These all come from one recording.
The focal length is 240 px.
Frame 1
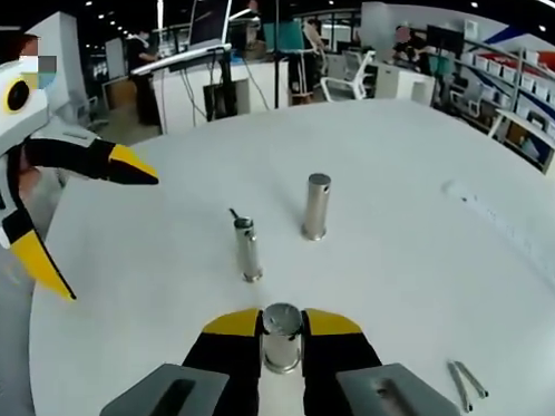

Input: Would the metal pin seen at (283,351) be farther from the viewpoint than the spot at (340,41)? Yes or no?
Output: No.
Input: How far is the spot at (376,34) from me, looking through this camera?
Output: 3.81 m.
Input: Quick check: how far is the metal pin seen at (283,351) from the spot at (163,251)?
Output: 0.16 m.
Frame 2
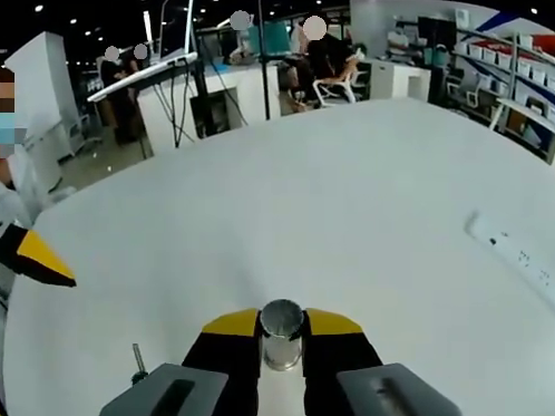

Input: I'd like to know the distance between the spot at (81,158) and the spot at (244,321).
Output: 3.85 m.
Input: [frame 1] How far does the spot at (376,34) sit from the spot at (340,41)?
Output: 0.93 m.
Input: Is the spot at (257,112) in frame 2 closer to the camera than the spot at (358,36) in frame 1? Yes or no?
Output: Yes.
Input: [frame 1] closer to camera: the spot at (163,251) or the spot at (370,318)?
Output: The spot at (370,318).
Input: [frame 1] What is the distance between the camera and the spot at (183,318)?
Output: 0.16 m.
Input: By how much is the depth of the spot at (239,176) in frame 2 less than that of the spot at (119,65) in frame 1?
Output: 2.61 m.
